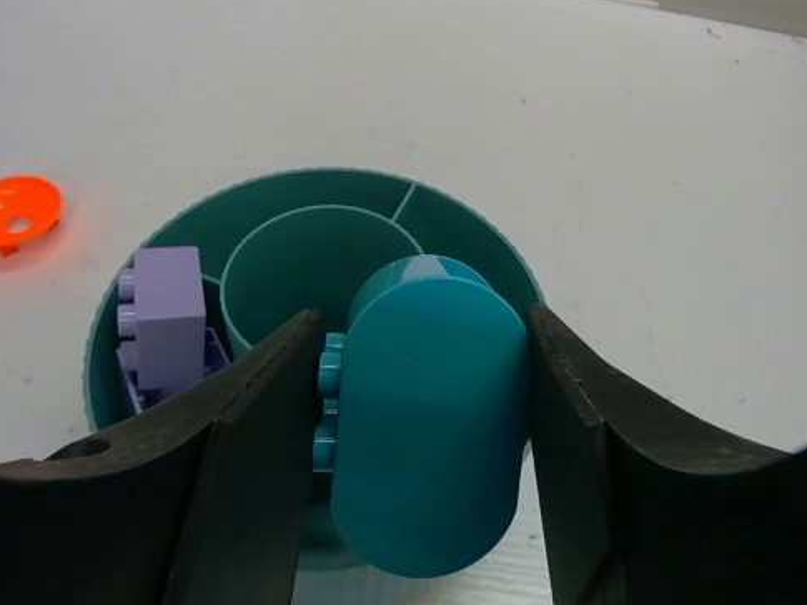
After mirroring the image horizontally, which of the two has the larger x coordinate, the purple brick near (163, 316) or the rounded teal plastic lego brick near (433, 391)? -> the purple brick
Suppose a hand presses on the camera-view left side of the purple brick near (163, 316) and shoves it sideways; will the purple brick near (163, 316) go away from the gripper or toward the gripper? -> toward the gripper
